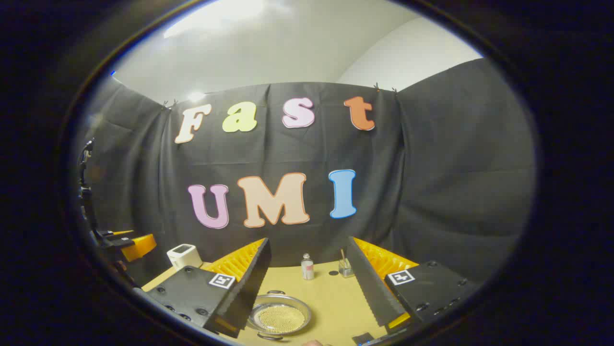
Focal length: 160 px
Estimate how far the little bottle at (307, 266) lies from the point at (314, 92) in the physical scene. about 121.6 centimetres
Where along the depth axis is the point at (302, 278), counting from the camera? about 69.7 centimetres
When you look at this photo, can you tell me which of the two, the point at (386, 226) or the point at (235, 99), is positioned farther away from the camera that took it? the point at (386, 226)
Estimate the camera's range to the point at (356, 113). about 99.2 centimetres
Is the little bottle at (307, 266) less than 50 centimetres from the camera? no
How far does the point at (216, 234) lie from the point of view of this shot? about 74.9 centimetres
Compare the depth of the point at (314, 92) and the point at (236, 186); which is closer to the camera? the point at (236, 186)
